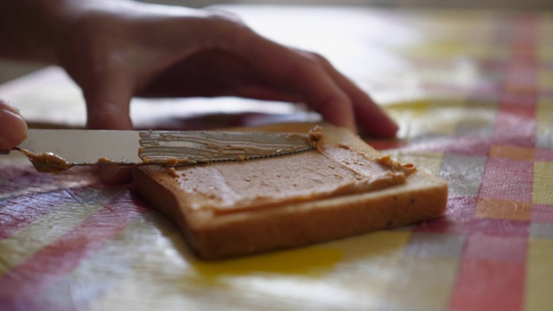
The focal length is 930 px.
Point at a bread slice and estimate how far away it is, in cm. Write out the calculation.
Position in the image: (291, 212)
Endpoints: (154, 206), (447, 193)
Apparent size = sqrt((447 - 154)**2 + (206 - 193)**2) = 293 px
Actual size ~ 11.0 cm
Distance = focal length * actual size / apparent size = 930 * 11.0 / 293 = 34.9 cm
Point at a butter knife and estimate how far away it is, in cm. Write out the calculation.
Position in the image: (152, 148)
Endpoints: (17, 148), (310, 142)
Apparent size = sqrt((310 - 17)**2 + (148 - 142)**2) = 293 px
Actual size ~ 12.1 cm
Distance = focal length * actual size / apparent size = 930 * 12.1 / 293 = 38.4 cm
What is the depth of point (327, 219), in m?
0.35
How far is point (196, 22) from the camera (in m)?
0.47
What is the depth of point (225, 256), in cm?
33.8
